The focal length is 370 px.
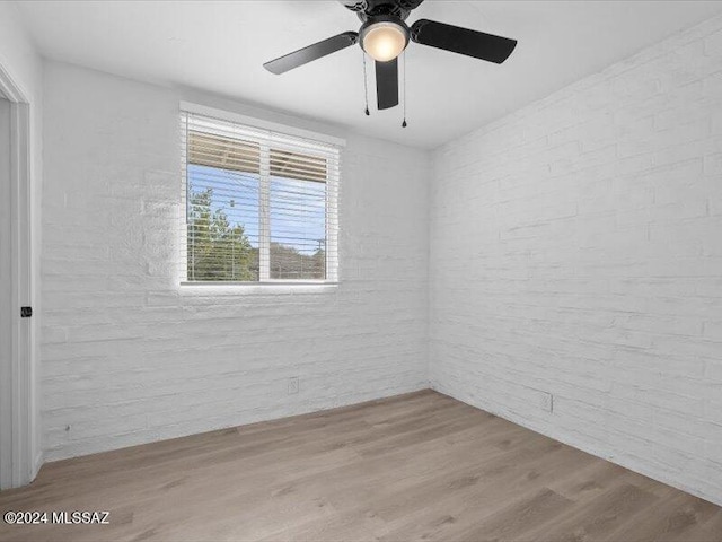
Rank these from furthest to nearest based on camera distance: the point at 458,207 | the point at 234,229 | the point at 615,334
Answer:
the point at 458,207 > the point at 234,229 > the point at 615,334

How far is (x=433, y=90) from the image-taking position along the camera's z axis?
2.62 metres

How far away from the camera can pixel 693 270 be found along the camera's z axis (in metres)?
1.95

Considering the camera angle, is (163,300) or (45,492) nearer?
(45,492)

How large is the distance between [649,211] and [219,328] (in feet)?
9.34

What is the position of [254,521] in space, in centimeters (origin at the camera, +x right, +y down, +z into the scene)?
(-49, 116, 172)

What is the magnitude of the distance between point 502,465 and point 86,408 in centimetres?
257

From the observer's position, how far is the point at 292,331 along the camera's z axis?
118 inches

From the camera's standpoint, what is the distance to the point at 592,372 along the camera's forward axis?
238 centimetres

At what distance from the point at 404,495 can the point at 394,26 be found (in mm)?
2192

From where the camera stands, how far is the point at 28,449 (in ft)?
6.47

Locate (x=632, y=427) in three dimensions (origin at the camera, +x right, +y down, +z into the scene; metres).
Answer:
(1.59, 0.92, 2.18)

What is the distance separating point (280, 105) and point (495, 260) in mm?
2104

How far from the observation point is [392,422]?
288 cm

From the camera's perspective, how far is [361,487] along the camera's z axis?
200cm

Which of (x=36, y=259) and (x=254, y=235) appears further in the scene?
(x=254, y=235)

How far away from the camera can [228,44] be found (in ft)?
6.88

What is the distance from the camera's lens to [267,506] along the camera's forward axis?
183 centimetres

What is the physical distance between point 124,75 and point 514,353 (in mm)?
3363

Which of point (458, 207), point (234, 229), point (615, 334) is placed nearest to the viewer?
point (615, 334)

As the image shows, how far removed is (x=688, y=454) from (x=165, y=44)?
11.9 ft

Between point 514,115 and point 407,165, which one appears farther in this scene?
point 407,165

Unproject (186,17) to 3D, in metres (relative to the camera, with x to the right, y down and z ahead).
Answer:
(-0.89, -1.29, 1.88)
